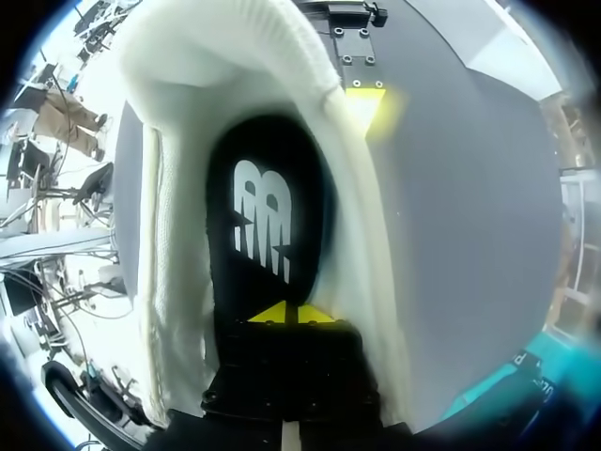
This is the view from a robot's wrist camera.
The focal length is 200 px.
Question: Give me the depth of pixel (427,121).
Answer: 11.2 centimetres.

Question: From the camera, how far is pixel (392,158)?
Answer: 11.8 centimetres.

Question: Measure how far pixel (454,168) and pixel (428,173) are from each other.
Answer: 2.8 centimetres.

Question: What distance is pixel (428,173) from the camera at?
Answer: 11.5 centimetres.

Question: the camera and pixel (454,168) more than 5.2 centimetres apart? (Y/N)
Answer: Y.

